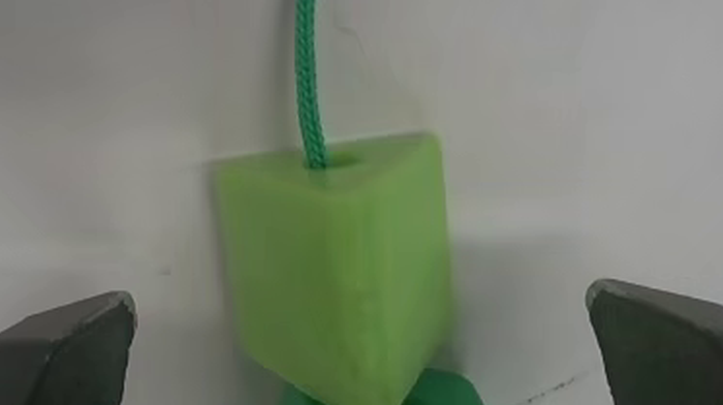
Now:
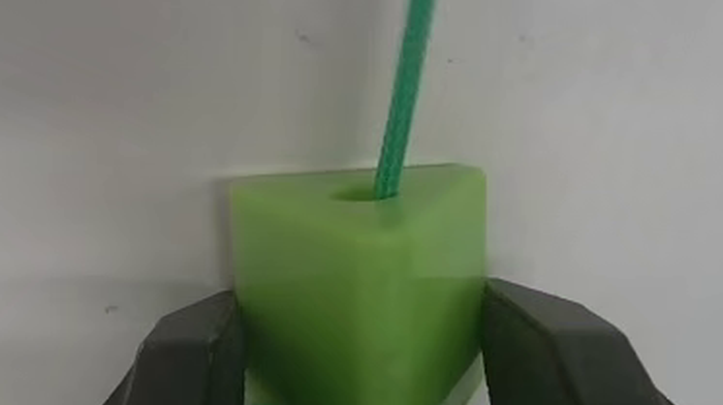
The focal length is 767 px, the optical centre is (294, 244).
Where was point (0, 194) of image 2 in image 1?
[94, 194]
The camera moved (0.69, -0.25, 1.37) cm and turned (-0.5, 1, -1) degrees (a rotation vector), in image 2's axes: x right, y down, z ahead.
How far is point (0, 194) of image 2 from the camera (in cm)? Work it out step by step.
In image 1: (94, 194)
Lens distortion: small
With the camera's turn undone = (94, 194) rotated by (0.5, -1, 1) degrees = (80, 183)
Parallax in x = 80 - 0 = 80 px
Pixels from centre = 80 - 294 = -214 px
Depth = (focal length · move right - pixels from centre · move ahead) / parallax = (767 · 0.69 - (-214) · 1.37) / 80 = (529.23 - (-293.18)) / 80 = 822.41 / 80 = 10.3 cm
